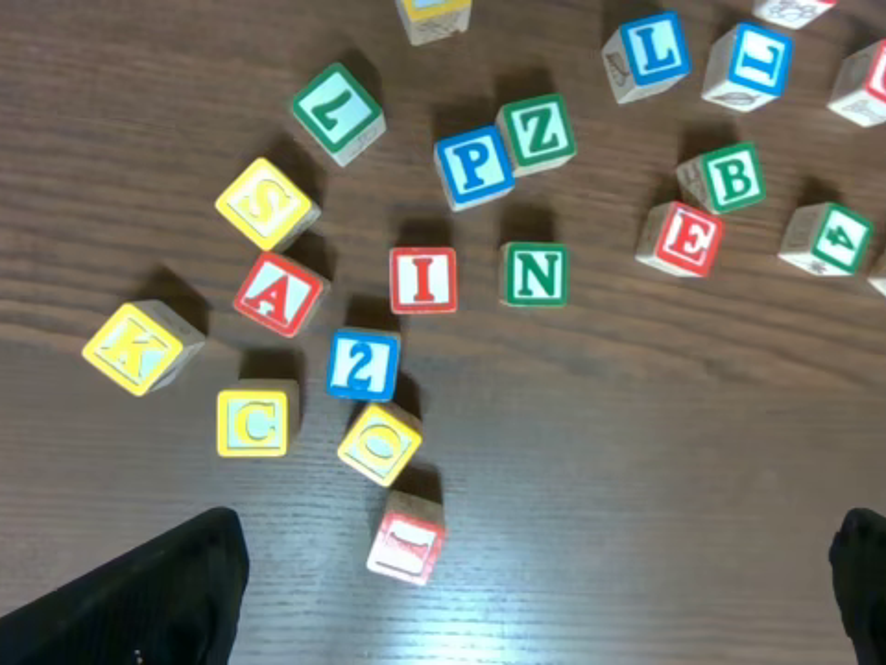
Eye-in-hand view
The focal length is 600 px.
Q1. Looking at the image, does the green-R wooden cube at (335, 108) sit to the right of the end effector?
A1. nope

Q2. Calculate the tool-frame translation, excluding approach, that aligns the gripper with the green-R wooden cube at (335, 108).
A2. It's 8.7 centimeters left and 4.6 centimeters up.

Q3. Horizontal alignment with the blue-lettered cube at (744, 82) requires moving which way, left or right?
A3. I'd say right.

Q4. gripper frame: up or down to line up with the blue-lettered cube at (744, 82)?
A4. The gripper should go up.

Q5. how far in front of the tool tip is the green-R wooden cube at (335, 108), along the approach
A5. Around 20.8 centimeters forward.

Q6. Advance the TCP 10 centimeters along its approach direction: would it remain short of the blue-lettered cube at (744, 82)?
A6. yep

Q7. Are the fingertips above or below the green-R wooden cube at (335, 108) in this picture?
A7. The fingertips appear below the green-R wooden cube at (335, 108) in the picture.

